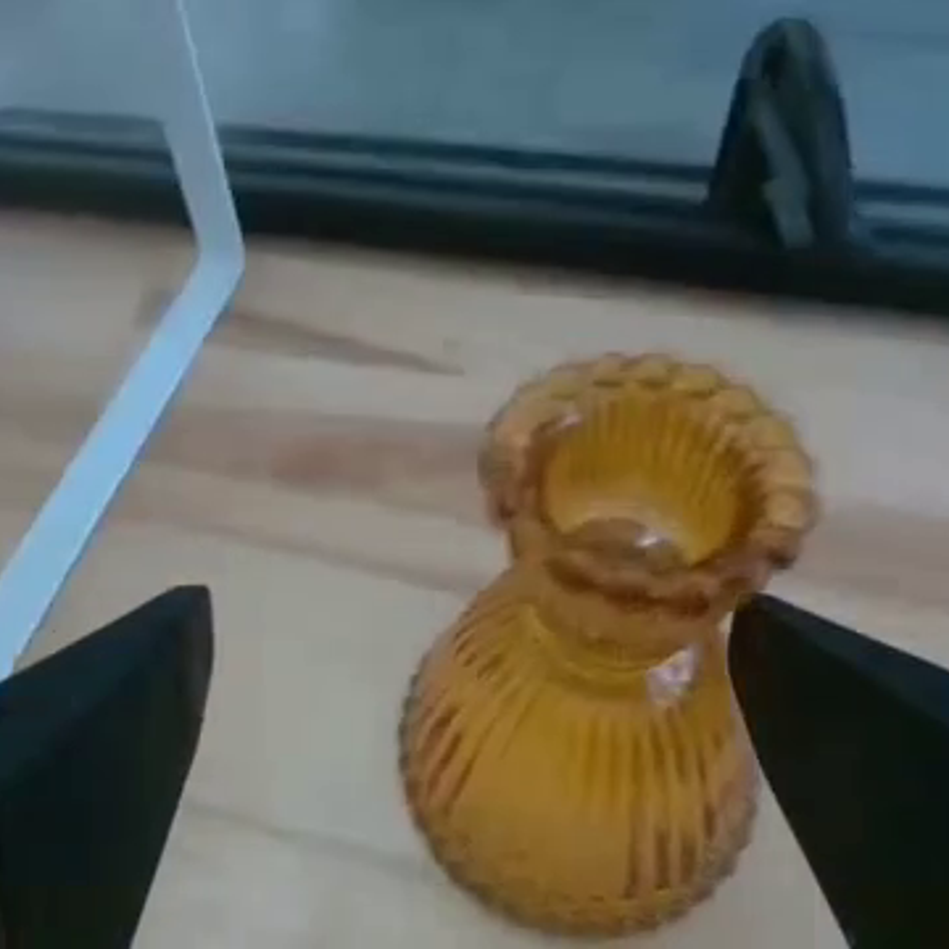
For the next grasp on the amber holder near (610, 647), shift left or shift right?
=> Right.
